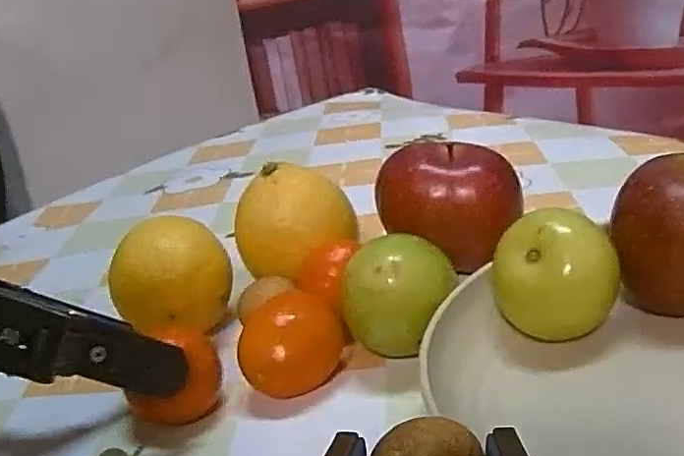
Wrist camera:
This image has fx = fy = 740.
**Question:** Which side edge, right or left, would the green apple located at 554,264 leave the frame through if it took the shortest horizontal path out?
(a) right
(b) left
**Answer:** a

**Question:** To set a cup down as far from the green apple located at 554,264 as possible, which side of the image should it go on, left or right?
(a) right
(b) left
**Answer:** b

